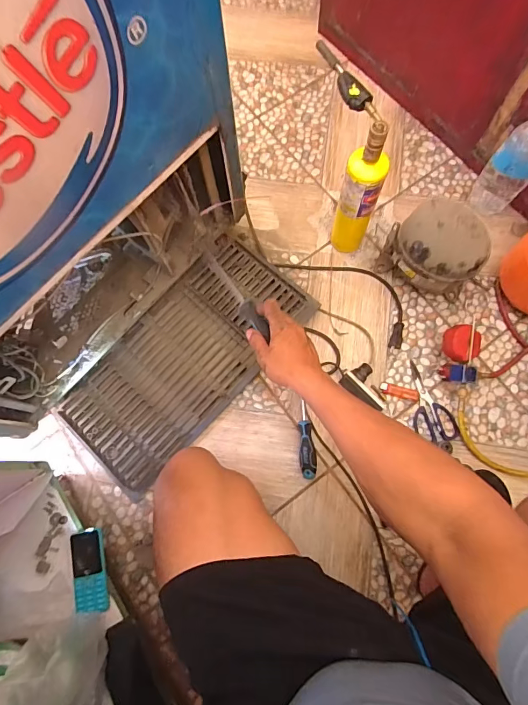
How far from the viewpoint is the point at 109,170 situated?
492mm

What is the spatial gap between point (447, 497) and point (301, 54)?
1190 millimetres

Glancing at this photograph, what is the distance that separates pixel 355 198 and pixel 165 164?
35.2cm

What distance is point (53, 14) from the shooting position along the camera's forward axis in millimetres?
338

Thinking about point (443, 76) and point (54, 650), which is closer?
point (54, 650)

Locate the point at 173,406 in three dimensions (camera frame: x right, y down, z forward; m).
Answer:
(-0.188, 0.111, 0.825)

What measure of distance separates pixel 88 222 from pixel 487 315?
2.641 feet

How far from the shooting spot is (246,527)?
54.9cm

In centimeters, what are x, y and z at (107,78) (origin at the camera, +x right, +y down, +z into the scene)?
(-16.2, -28.2, 41.1)

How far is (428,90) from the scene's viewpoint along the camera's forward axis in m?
0.930

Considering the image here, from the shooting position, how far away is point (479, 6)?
0.722 m

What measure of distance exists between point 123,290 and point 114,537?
490mm

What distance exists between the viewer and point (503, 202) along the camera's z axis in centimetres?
90.9

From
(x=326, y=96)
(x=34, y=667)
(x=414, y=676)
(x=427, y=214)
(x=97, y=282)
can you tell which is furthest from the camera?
(x=326, y=96)

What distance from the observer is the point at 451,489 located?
352 mm

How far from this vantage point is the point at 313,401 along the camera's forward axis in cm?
48.2

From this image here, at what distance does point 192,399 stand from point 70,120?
0.536 m

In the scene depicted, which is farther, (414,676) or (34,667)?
(34,667)

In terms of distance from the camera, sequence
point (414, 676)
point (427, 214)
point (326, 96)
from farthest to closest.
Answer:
point (326, 96) → point (427, 214) → point (414, 676)

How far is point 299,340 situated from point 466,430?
47.6 centimetres

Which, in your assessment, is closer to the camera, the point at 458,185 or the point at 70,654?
the point at 70,654

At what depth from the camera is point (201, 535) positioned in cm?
53.0

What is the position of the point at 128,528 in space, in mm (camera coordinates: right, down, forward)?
(-266, 346, 784)
